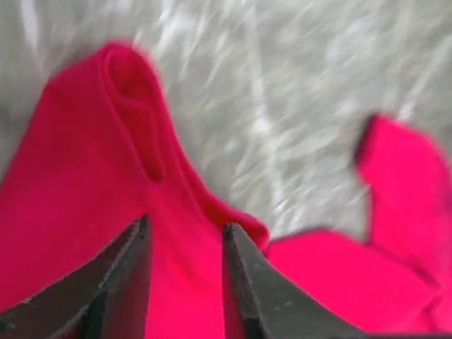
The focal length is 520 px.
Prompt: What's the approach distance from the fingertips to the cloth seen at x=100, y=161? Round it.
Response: Roughly 5 centimeters ahead of the tips.

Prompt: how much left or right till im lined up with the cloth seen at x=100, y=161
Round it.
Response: From here, 4 centimeters to the left.

